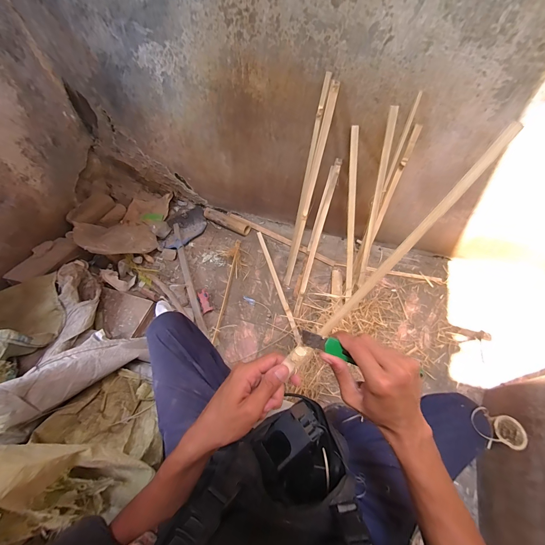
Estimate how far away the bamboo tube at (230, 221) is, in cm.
135.5
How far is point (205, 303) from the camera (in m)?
1.136
